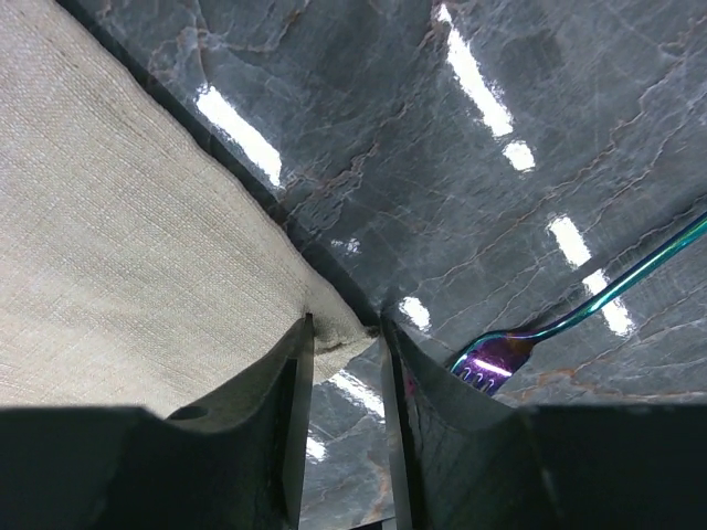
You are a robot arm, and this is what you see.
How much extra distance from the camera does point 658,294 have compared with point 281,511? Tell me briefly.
Around 6cm deeper.
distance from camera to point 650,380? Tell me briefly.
Around 17cm.
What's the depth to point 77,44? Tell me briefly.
I'd estimate 10cm.
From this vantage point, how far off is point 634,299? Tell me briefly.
That's 14cm.
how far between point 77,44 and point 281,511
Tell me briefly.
It's about 11cm.
